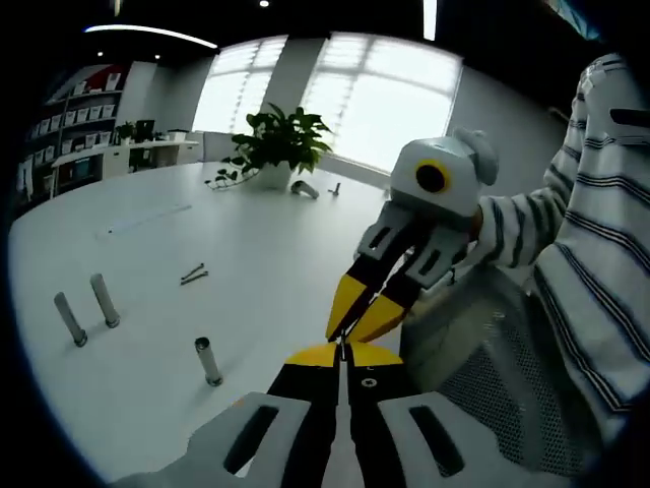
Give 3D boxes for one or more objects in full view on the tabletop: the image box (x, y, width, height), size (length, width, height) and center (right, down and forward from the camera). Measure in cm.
- metal cylinder: [195, 338, 27, 48]; [1.6, 1.0, 6.3]; [-10.3, 10.6, 14.9] cm

